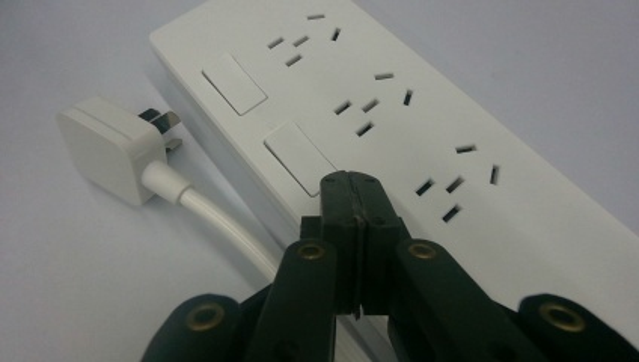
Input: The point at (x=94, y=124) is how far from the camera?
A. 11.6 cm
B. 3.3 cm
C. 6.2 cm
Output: A
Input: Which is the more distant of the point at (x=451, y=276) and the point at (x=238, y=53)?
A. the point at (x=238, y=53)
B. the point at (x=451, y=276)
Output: A
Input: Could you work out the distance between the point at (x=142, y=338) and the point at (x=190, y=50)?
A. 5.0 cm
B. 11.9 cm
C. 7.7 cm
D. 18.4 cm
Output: B
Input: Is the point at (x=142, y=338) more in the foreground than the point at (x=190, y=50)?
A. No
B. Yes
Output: B
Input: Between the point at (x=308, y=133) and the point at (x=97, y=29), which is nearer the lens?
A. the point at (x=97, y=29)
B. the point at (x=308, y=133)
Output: B
